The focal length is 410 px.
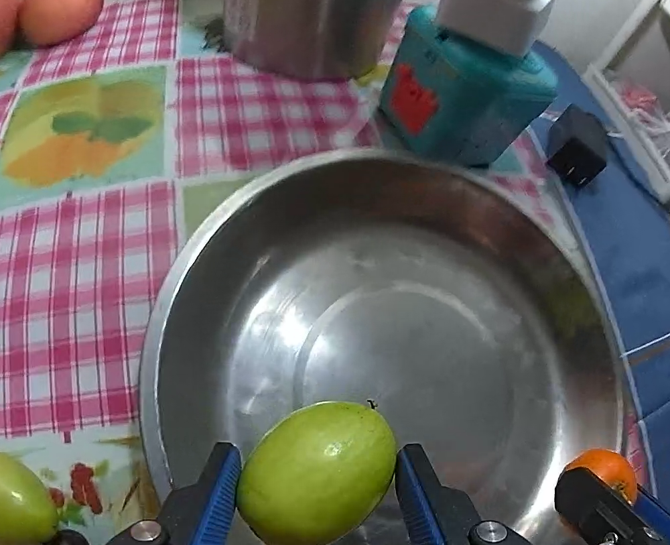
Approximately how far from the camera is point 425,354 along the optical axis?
0.196 meters

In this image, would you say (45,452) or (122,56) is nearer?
(45,452)

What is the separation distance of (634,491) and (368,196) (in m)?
0.180

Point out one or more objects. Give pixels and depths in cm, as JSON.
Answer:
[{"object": "black charger", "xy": [577, 147], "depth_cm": 26.7}, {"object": "green fruit", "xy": [315, 476], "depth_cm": 9.1}, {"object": "wide steel bowl", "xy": [560, 248], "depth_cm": 20.6}, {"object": "checked tablecloth", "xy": [38, 275], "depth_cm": 16.8}, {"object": "teal box", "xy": [466, 94], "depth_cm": 19.5}]

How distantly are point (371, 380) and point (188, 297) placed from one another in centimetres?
9.0

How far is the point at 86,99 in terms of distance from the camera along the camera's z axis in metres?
0.224

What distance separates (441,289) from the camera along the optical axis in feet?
0.704

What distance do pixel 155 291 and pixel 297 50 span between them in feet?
0.611

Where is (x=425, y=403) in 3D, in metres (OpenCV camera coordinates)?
(0.044, 0.061, 0.185)

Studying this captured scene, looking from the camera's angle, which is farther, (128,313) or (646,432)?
(646,432)

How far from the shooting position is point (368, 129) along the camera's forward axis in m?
0.259

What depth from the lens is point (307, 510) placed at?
0.088 meters

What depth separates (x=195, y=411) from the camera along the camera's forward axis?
5.78 inches

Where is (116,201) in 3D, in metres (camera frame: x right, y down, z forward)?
(-0.115, -0.042, 0.196)

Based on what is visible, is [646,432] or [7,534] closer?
[7,534]

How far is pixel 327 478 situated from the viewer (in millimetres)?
92

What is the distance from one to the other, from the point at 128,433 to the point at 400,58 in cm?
24.9

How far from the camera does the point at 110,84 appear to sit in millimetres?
234
